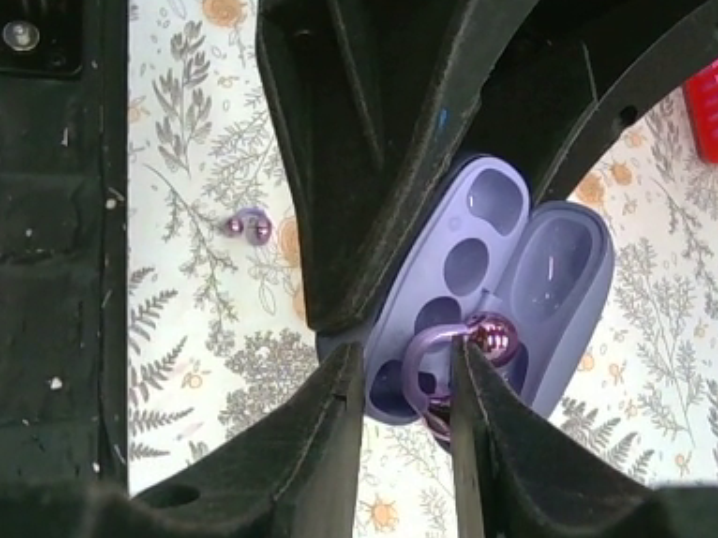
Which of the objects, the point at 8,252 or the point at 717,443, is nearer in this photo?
the point at 8,252

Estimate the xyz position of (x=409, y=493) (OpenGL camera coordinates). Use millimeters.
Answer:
(33, -146, -478)

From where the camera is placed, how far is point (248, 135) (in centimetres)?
49.9

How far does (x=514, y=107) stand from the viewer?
0.616 feet

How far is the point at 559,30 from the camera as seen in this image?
187 mm

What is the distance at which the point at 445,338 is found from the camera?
0.160 m

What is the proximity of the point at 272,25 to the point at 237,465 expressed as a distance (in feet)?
0.405

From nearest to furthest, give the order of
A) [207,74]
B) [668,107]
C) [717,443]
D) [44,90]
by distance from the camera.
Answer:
1. [44,90]
2. [207,74]
3. [717,443]
4. [668,107]

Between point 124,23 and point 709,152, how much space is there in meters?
0.477

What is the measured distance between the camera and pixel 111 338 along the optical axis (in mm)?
445

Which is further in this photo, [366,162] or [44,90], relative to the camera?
[44,90]

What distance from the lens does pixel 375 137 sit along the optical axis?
159mm

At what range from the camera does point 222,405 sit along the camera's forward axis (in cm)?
45.4

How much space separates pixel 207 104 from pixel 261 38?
33.3 cm

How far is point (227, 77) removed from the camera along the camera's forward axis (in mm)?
505

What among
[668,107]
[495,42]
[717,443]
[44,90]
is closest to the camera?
[495,42]

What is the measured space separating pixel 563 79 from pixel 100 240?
346 millimetres

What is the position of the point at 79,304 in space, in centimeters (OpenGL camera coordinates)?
(-16.3, -2.1, -44.4)

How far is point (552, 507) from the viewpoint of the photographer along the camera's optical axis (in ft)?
0.220

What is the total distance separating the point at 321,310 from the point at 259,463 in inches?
2.90

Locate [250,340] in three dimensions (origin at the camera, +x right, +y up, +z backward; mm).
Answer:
(-67, -45, -468)

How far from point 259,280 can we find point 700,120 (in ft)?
1.356

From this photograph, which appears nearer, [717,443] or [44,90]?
[44,90]
